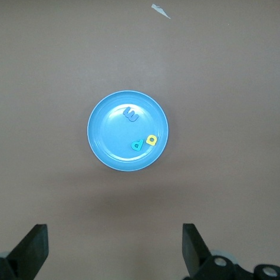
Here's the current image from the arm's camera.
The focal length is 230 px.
> The surface at 156,268 vs the surface at 26,254: is the first one farther from the camera?
Options: No | Yes
Yes
> what depth is the blue plate at 111,131 at
Options: 0.166 m | 0.308 m | 0.573 m
0.573 m
> What depth would a depth sensor at the camera report for the surface at 112,68?
Options: 0.362 m | 0.563 m
0.563 m
> What distance is the surface at 193,24 from the camera at?
Options: 0.193 m | 0.276 m | 0.562 m | 0.394 m
0.562 m
> What is the true 3D distance from the surface at 26,254 to the blue plate at 111,131?
Options: 0.293 m | 0.465 m
0.465 m
> Give the depth of the surface at 212,161 relative to the camera.
Options: 0.346 m | 0.199 m | 0.604 m
0.604 m
